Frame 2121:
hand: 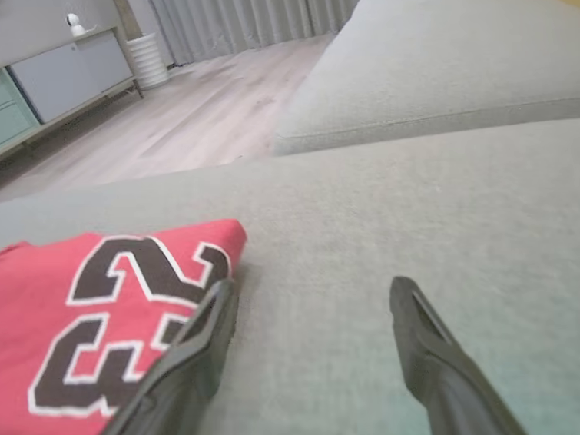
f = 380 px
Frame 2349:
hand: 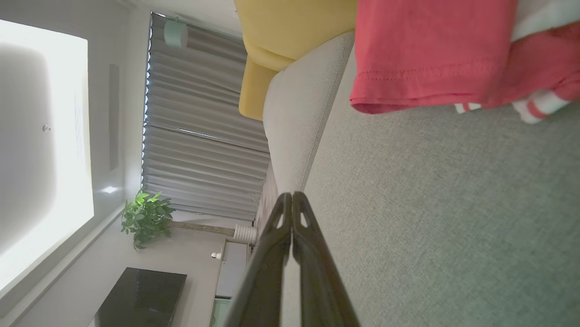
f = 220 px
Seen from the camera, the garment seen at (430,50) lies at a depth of 0.120 m.
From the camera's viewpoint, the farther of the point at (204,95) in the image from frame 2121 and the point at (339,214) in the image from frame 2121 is the point at (204,95) in the image from frame 2121.
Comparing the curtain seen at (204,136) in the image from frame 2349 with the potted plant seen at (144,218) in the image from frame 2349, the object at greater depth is the curtain.
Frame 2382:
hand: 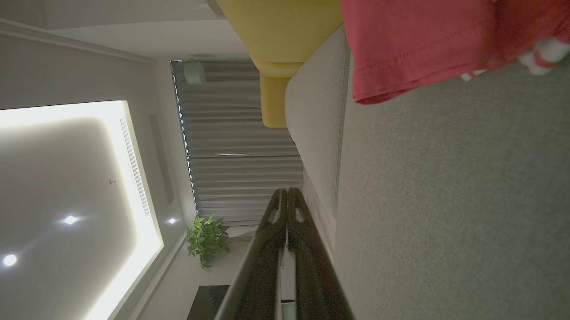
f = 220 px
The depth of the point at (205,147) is 3.740 m.
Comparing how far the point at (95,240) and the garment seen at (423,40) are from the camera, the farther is the point at (95,240).
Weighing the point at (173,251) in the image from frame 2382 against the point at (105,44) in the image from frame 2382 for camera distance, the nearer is the point at (105,44) in the image from frame 2382.
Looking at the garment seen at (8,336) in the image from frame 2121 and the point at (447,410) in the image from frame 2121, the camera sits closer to the point at (447,410) in the image from frame 2121.
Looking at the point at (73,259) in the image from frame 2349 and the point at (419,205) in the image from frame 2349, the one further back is the point at (73,259) in the image from frame 2349.
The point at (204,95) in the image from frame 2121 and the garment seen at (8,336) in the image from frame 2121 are 2.525 m apart.
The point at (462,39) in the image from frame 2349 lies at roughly 0.106 m from the camera.
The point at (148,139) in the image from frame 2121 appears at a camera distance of 1.975 m.
